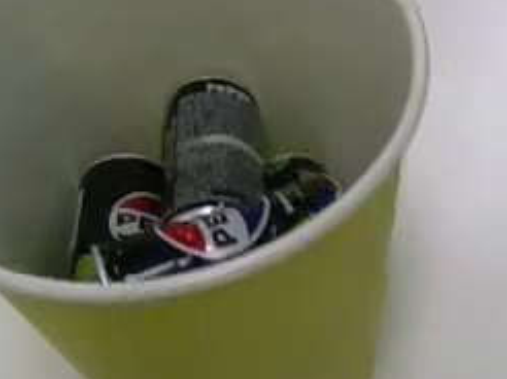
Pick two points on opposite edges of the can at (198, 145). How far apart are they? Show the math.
Actual span ≈ 4.7 cm
Edge pixels: (163, 145), (262, 145)
Span in pixels = 262 - 163 = 99 px
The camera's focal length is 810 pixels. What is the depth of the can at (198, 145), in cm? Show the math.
Depth = focal length * actual span / span in pixels = 810 * 4.7 / 99 = 38.5 cm
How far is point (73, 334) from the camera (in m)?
0.276
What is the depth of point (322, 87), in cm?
39.3
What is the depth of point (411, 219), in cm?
54.2
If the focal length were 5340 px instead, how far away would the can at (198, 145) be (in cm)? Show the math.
Depth = focal length * actual span / span in pixels = 5340 * 4.7 / 99 = 253.5 cm
